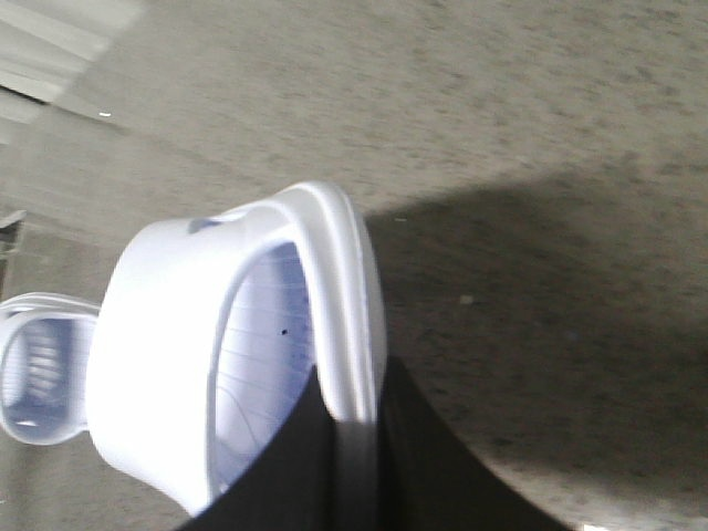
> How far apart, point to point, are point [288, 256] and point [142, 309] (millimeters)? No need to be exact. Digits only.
44
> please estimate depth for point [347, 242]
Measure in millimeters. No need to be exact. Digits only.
108
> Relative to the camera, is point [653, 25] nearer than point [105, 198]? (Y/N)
Y
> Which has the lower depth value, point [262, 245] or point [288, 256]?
point [262, 245]
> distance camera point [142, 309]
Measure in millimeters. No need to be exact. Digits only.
152
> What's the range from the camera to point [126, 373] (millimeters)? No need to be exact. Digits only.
149
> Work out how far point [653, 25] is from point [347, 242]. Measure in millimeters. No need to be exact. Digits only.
160
